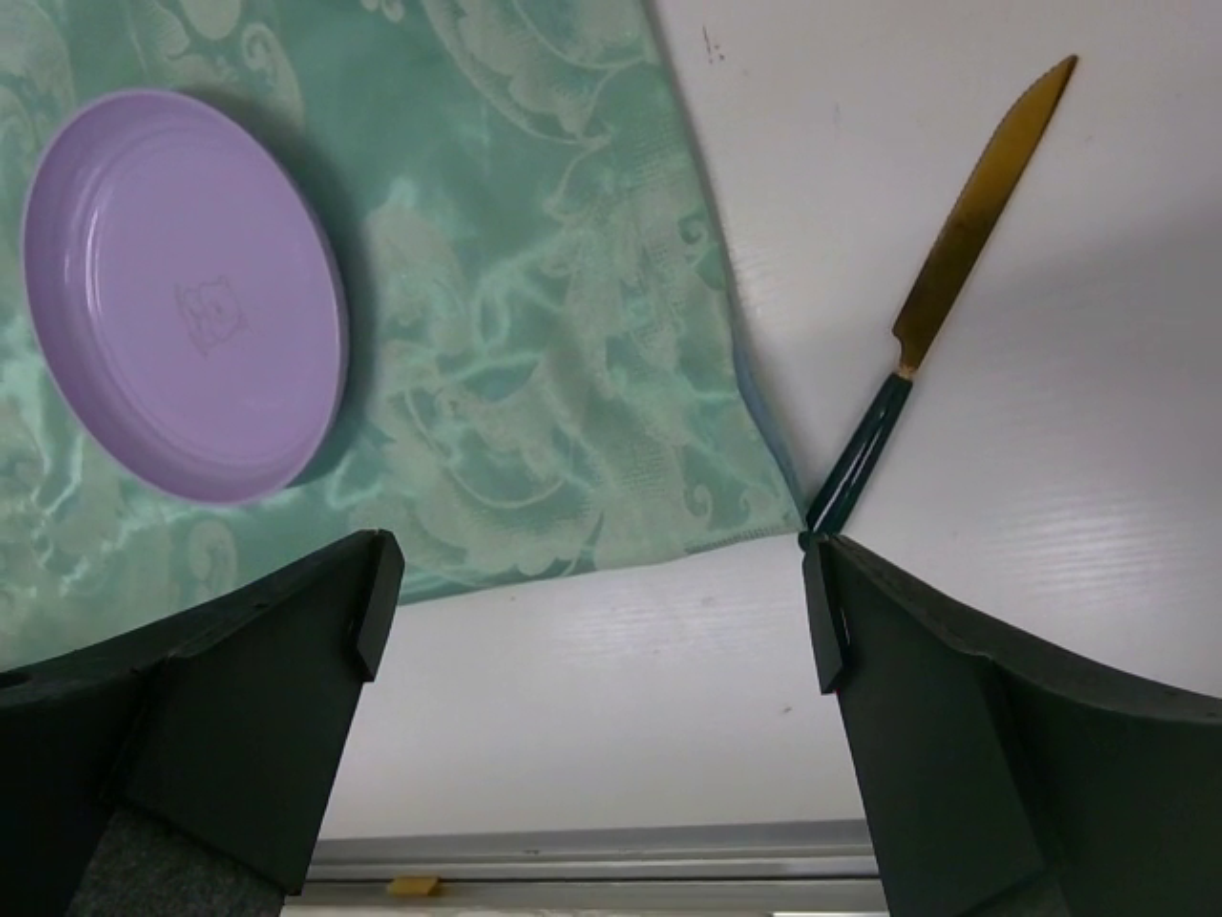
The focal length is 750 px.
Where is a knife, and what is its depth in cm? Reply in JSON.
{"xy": [986, 191], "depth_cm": 26.0}
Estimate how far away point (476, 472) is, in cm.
35.4
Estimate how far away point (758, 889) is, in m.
0.373
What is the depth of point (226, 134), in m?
0.348
